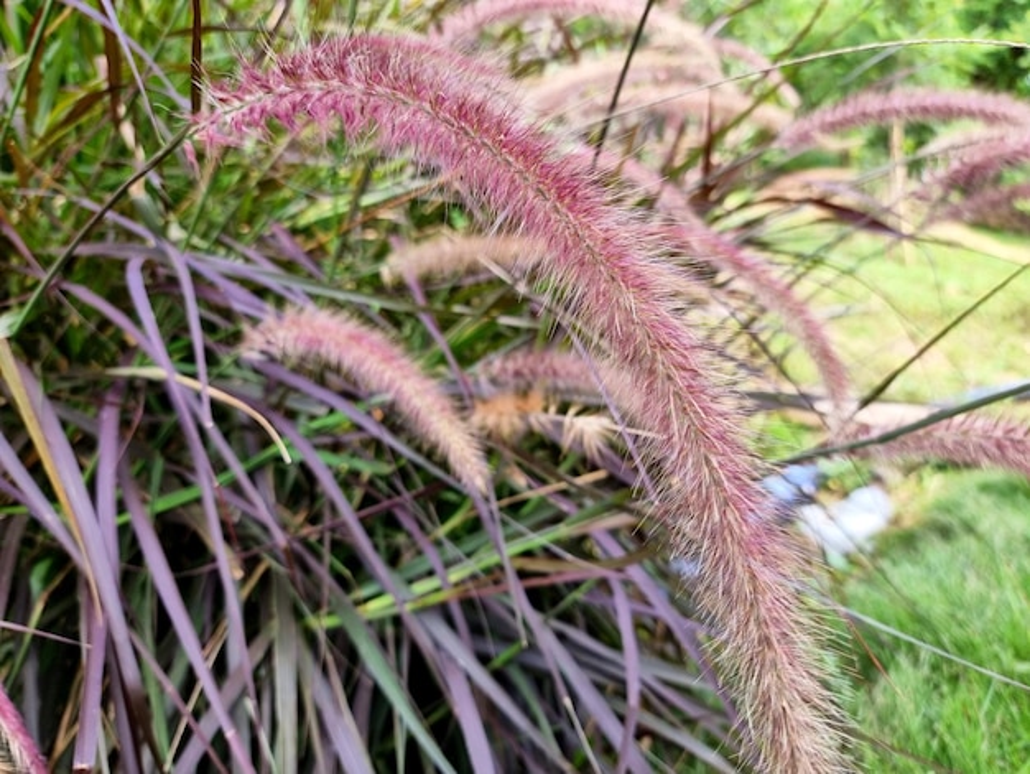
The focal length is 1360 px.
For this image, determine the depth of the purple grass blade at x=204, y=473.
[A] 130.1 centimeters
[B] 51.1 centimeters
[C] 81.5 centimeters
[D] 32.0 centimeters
B
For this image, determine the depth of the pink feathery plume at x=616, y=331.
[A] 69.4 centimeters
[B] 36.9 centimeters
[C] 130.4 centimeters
B
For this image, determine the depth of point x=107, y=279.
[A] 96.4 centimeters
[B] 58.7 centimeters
B
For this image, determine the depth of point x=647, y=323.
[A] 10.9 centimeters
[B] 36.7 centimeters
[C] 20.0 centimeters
B
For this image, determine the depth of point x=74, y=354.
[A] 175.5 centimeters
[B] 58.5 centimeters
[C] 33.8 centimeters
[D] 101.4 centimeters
B
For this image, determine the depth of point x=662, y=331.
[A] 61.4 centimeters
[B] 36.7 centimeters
B
